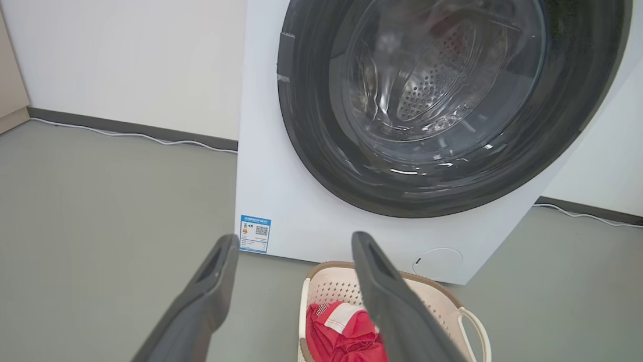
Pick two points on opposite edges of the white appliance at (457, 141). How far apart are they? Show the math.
Physical span ~ 61.0 cm
Edge pixels: (239, 141), (576, 141)
Span in pixels = 576 - 239 = 337 px
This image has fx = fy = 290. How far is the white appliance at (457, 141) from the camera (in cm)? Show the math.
Depth = focal length * physical span / span in pixels = 290 * 61.0 / 337 = 52.5 cm
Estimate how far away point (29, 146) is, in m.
0.923
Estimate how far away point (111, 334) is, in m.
0.531
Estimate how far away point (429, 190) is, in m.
0.564
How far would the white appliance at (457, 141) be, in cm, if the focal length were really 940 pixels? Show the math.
Depth = focal length * physical span / span in pixels = 940 * 61.0 / 337 = 170.1 cm
